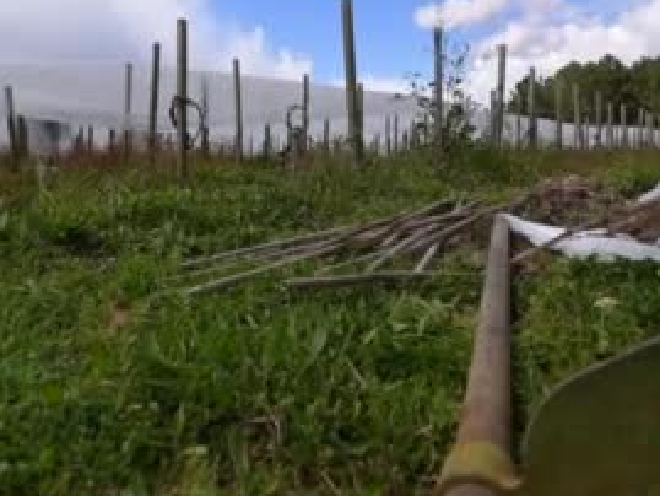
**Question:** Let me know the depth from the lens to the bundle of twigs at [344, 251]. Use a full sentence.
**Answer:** The bundle of twigs at [344, 251] lies at roughly 74.8 inches from the camera.

